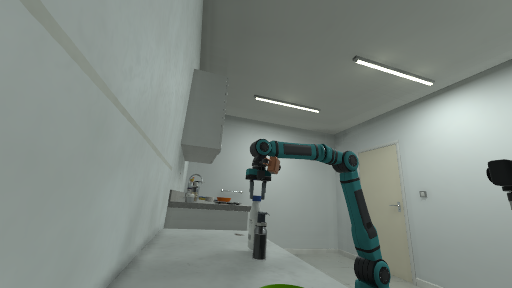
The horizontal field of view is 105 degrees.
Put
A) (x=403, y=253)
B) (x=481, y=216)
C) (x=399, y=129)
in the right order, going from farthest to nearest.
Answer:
(x=399, y=129) > (x=403, y=253) > (x=481, y=216)

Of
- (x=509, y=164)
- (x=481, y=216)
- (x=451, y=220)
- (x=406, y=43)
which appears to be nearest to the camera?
(x=509, y=164)

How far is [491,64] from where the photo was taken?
2.216 meters

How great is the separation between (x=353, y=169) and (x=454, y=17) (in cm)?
181.6

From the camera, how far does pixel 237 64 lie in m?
2.522

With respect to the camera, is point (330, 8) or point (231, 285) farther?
point (330, 8)

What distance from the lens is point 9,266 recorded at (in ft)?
0.625

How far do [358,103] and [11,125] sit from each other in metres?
3.686

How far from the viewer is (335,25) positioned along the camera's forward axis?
1.874 m

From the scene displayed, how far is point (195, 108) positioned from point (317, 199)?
136.08 inches

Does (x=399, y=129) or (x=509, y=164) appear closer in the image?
(x=509, y=164)

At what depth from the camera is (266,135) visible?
13.918 feet

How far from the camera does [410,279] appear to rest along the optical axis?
2.743m

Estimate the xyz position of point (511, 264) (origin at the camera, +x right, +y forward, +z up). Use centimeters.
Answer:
(247.8, 191.9, -116.9)

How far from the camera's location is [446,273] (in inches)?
93.65

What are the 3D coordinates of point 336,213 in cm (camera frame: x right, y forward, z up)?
(174.8, 429.4, -150.9)

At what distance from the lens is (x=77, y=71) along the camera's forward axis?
245mm

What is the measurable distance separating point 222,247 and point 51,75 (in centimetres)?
85.8

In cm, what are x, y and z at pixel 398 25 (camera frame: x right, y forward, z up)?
(131.7, 182.8, 109.5)

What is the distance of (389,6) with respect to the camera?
166.2 cm

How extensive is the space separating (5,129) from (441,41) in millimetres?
2910

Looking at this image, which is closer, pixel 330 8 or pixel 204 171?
pixel 330 8

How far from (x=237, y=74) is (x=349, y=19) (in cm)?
145.2
